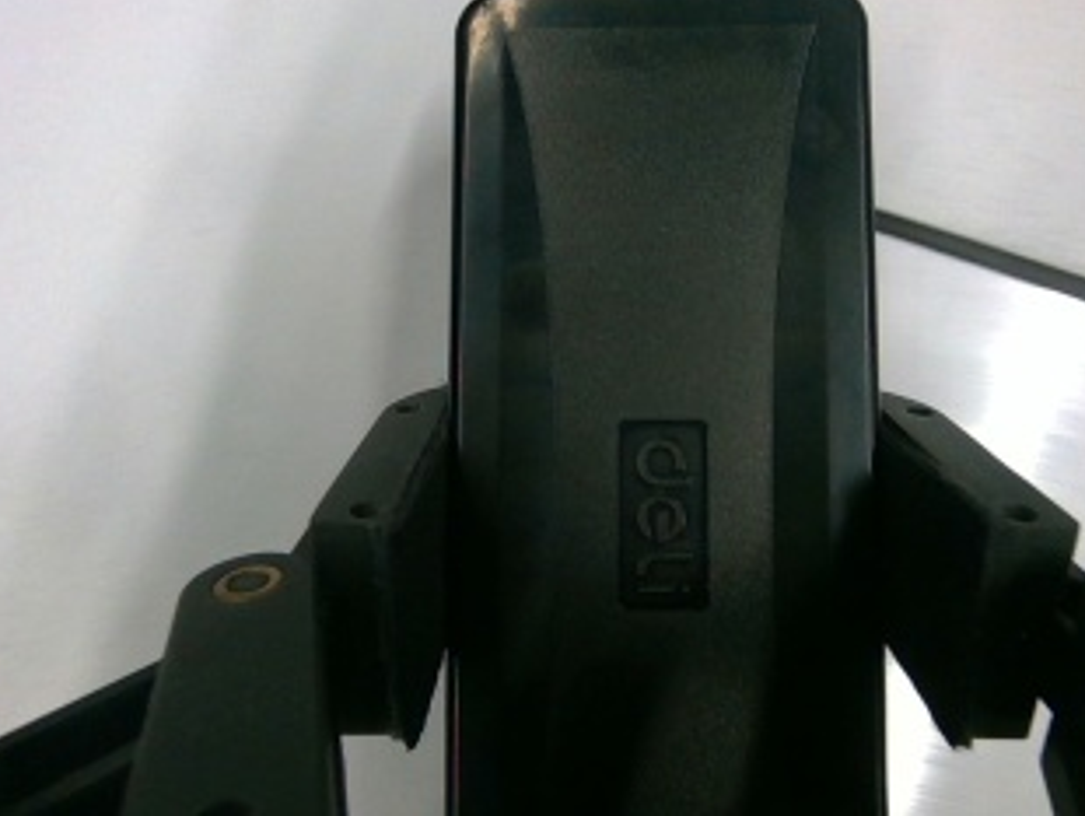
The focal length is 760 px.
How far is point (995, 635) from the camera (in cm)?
6.5
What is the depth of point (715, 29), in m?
0.081
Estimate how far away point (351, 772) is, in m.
0.123
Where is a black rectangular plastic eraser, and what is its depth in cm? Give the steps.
Position in the image: (666, 649)
Edge pixels: (456, 399), (873, 399)
Size in pixels = 873 - 456 = 417 px
True size ~ 4.4 cm
Distance from the camera = focal length * true size / size in pixels = 760 * 4.4 / 417 = 8.0 cm
